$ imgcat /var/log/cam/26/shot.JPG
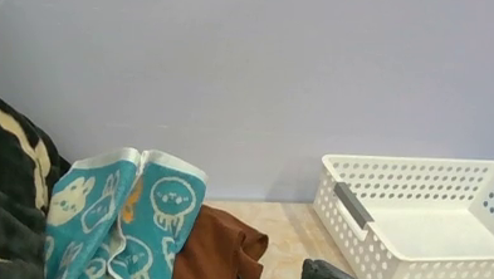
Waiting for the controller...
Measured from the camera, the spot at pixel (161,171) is 0.57 m away.
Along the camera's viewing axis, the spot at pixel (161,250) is 0.53 m out.
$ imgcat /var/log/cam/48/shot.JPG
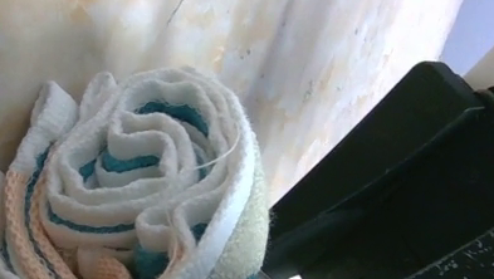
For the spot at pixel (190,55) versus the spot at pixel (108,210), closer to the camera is the spot at pixel (108,210).
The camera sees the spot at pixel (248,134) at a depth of 0.11 m.
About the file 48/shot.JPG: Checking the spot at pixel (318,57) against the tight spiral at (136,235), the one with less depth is the tight spiral at (136,235).
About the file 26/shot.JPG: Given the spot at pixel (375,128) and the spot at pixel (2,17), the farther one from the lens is the spot at pixel (375,128).
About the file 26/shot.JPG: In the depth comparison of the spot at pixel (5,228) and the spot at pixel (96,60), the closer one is the spot at pixel (5,228).
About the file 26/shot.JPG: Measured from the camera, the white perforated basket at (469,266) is 0.64 m away.
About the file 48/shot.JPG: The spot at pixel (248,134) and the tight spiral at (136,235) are 0.03 m apart.
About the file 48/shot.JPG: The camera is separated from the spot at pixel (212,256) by 0.10 m.
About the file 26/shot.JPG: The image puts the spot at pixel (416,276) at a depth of 0.62 m.
